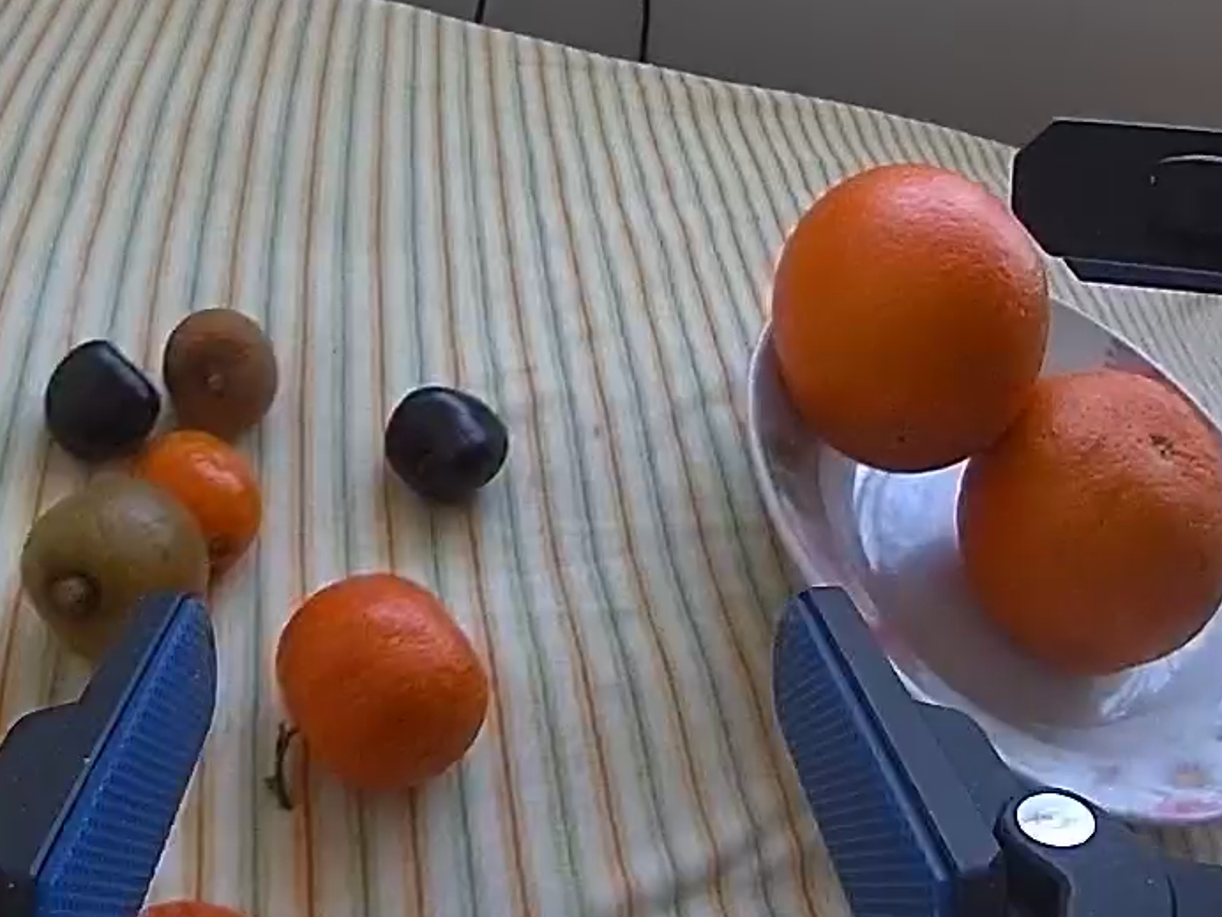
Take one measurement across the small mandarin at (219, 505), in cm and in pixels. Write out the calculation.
True span: about 2.7 cm
Edges: (168, 433), (248, 545)
Apparent span = sqrt((248 - 168)^2 + (545 - 433)^2) = 138 px
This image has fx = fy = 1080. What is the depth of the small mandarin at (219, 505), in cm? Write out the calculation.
Depth = focal length * true span / apparent span = 1080 * 2.7 / 138 = 21.1 cm
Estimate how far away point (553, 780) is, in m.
0.187
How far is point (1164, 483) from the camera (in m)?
0.200
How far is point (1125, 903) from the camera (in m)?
0.061
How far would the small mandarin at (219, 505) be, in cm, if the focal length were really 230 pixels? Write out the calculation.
Depth = focal length * true span / apparent span = 230 * 2.7 / 138 = 4.5 cm
